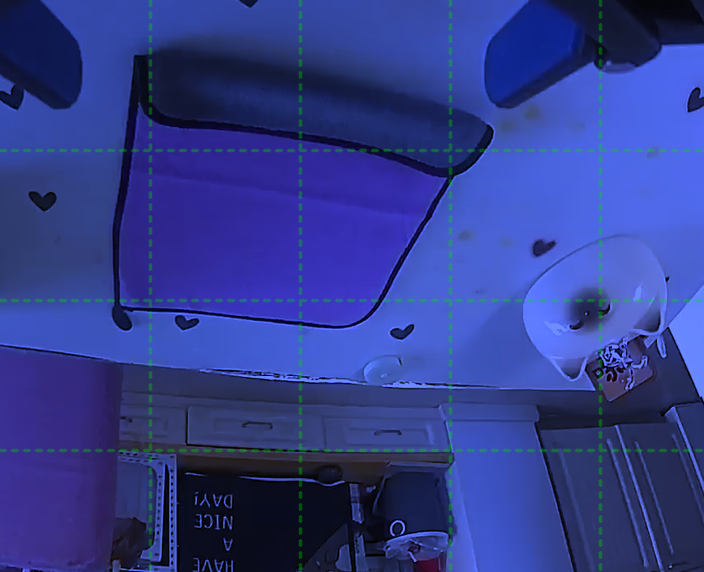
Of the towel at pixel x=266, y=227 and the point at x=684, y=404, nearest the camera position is the towel at pixel x=266, y=227.
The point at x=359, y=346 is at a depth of 767 mm.
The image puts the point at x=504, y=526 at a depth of 2150 mm.
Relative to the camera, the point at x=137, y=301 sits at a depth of 642 mm.
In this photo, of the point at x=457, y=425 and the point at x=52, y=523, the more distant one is the point at x=457, y=425.
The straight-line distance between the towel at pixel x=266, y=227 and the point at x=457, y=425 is 1961 mm.
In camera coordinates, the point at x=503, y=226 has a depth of 642 mm.
